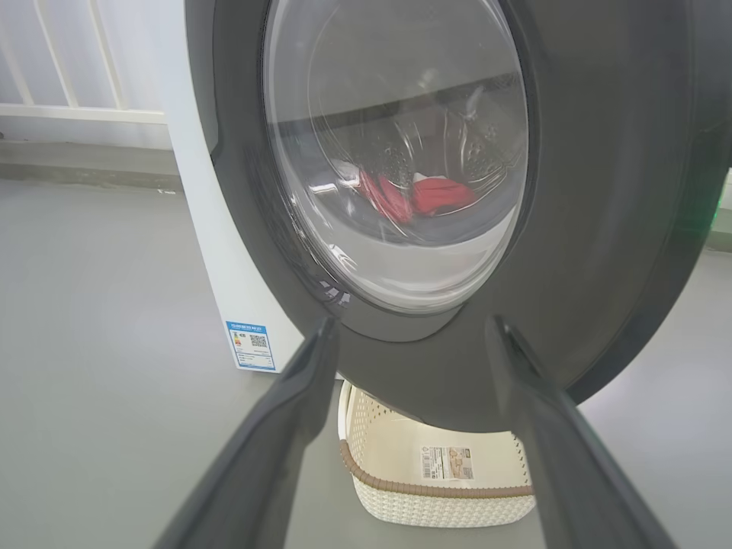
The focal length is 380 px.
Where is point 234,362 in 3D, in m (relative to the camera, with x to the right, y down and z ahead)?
(-0.242, 0.164, 0.730)

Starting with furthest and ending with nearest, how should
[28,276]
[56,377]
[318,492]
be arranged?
[28,276]
[56,377]
[318,492]

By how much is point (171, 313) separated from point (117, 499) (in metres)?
0.391

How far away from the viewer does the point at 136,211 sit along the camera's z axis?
1.221 metres

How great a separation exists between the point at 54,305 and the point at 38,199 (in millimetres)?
589

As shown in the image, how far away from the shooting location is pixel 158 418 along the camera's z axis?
643mm

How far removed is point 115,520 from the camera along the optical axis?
1.687 feet

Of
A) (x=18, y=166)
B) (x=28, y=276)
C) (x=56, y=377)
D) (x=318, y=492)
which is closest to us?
(x=318, y=492)

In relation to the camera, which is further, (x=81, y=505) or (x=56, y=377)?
(x=56, y=377)

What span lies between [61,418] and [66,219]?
76.8cm

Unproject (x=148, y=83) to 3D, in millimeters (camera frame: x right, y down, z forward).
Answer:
(-624, -550, 1113)

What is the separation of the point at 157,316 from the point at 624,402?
3.114 ft

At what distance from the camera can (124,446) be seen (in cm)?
60.3

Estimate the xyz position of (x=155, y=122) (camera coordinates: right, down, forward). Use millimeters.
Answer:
(-643, -469, 1199)

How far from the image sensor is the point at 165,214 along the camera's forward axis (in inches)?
47.76

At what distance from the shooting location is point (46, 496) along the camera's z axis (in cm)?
54.4

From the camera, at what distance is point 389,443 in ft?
1.887

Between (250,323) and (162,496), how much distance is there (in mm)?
257

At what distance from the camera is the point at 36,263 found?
1.021 m

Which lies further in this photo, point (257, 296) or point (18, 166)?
point (18, 166)

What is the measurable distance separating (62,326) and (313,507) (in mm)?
669

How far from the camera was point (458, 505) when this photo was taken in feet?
1.295

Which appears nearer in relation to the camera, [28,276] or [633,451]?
[633,451]
